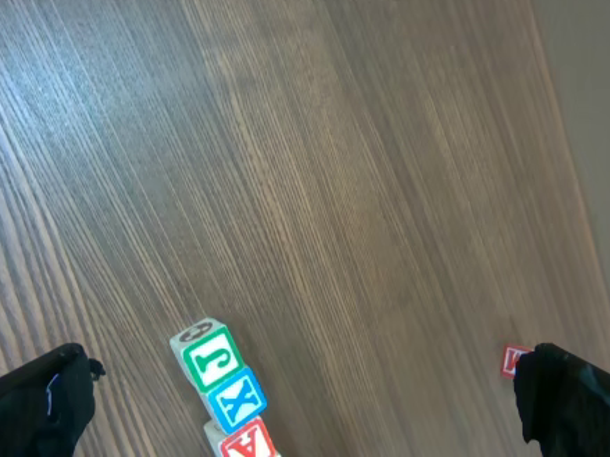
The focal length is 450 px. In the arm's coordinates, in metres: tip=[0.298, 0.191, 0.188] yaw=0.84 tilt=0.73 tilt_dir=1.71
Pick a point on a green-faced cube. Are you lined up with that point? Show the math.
Green-faced cube: at (204, 347)
Going straight down, the gripper lands at: (142, 286)
Gap right in the picture ~ 0.031 m
Gap up in the picture ~ -0.033 m
Picture right, in the arm's axes = (cos(yaw), sin(yaw)) = (cos(0.84), sin(0.84)) = (0.667, 0.745)
Picture up, in the arm's axes = (-sin(yaw), cos(yaw)) = (-0.745, 0.667)
Move = gap right * picture right + gap up * picture up = 0.031 * (0.667, 0.745) + (-0.033) * (-0.745, 0.667) = (0.045, 0.001) m
New position = tip + move = (0.298, 0.191) + (0.045, 0.001) = (0.343, 0.192) m
Distance to move = sqrt(0.045**2 + 0.001**2) = 0.045 m
Lined up (within 0.02 m)? 0.045 >= 0.02, so no
